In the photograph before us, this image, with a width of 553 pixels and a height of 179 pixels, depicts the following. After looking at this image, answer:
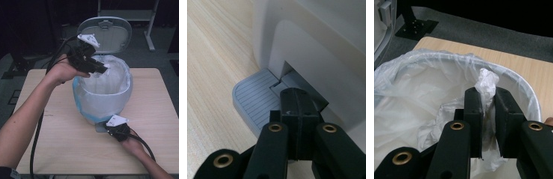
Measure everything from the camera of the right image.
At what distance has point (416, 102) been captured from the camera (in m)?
0.27

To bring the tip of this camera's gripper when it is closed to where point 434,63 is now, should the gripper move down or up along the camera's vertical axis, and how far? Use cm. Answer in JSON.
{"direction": "up", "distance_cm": 4.5}

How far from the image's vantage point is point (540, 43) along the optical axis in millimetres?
1435

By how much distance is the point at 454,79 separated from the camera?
0.26m

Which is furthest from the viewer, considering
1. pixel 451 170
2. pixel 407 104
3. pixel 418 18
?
pixel 418 18

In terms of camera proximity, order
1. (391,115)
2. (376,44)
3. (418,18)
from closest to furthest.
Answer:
(376,44), (391,115), (418,18)

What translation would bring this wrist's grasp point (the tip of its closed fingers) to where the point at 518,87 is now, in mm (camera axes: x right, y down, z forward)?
(54, -10, 86)

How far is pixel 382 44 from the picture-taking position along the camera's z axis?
0.691 ft

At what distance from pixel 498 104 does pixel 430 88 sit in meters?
0.22

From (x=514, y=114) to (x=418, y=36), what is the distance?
5.510 feet

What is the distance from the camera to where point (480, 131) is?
8.1 cm

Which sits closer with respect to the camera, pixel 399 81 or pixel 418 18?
pixel 399 81

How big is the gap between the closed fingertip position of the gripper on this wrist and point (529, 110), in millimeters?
91

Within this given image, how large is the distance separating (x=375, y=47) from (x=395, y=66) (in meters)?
0.03

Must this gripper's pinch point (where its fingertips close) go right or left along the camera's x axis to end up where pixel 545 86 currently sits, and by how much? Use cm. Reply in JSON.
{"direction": "right", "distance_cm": 22.4}

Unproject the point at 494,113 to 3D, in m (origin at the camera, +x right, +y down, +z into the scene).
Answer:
(0.020, 0.015, 0.102)

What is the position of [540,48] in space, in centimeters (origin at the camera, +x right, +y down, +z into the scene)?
(68.6, -36.1, 139.9)

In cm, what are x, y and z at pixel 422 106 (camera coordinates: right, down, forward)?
(-7.1, 3.1, 28.9)

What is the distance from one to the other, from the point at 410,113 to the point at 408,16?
158.4 cm

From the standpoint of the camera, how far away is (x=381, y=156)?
220 mm

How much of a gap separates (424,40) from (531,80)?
413mm

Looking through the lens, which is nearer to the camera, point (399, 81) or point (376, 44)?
point (376, 44)

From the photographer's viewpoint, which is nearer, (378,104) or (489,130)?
(489,130)

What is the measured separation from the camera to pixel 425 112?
0.982 feet

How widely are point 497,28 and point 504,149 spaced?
1659mm

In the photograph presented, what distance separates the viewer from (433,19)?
1749 mm

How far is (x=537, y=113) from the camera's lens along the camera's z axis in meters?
0.17
